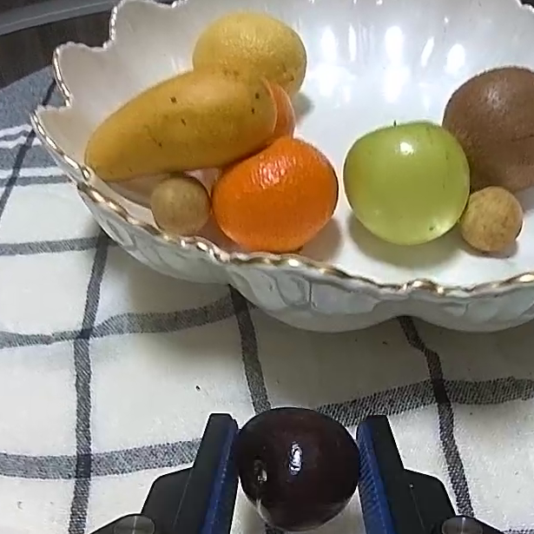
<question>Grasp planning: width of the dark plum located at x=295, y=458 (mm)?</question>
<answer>Maybe 25 mm.</answer>
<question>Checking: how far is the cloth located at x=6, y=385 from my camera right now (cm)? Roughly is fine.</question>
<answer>The depth is 18 cm.</answer>
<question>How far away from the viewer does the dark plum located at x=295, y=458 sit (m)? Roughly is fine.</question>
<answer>0.11 m, roughly.</answer>
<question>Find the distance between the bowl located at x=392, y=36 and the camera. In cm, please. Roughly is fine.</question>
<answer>Close to 30 cm.</answer>
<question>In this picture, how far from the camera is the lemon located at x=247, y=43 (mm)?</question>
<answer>About 234 mm from the camera.</answer>
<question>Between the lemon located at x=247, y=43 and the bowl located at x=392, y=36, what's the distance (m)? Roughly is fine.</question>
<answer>Best guess: 0.11 m.</answer>
